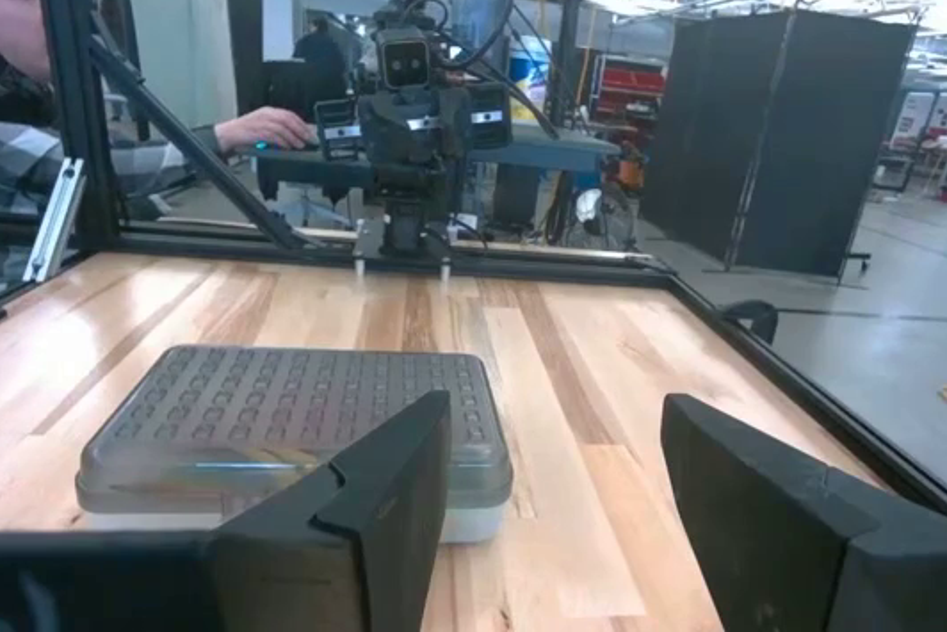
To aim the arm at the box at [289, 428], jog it 12.3 centimeters to the left and 10.4 centimeters down.
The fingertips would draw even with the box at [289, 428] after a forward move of 16.6 centimeters.
